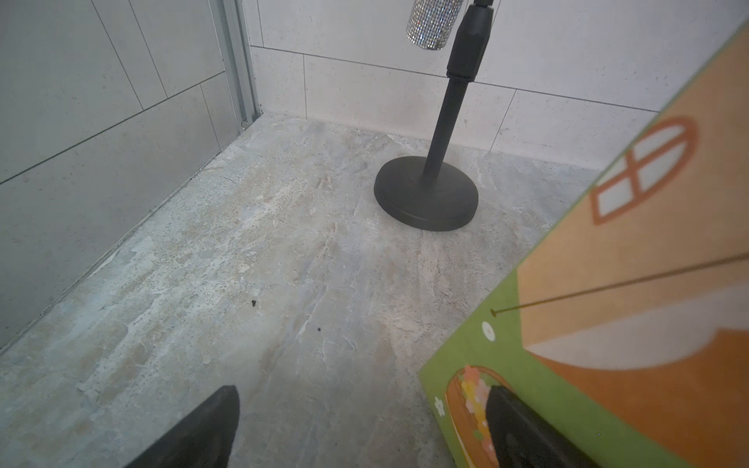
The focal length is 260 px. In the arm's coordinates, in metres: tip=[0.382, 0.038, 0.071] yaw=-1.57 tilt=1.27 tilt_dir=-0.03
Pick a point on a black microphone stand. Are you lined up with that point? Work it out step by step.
Black microphone stand: at (425, 192)
Going straight down, the gripper lands at: (355, 435)
Error right in the image ≈ 0.068 m
Error up in the image ≈ 0.197 m
Image right, in the arm's axes = (cos(yaw), sin(yaw)) = (cos(-1.57), sin(-1.57)) = (0.001, -1.000)
Image up, in the arm's axes = (-sin(yaw), cos(yaw)) = (1.000, 0.001)
Move = error right · image right + error up · image up = 0.068 · (0.001, -1.000) + 0.197 · (1.000, 0.001) = (0.197, -0.068) m
Target = tip + move = (0.382, 0.038) + (0.197, -0.068) = (0.579, -0.030) m
Length of the move = √(0.197² + (-0.068)²) = 0.208 m
Lined up (within 0.02 m)? 0.208 ≥ 0.02, so no
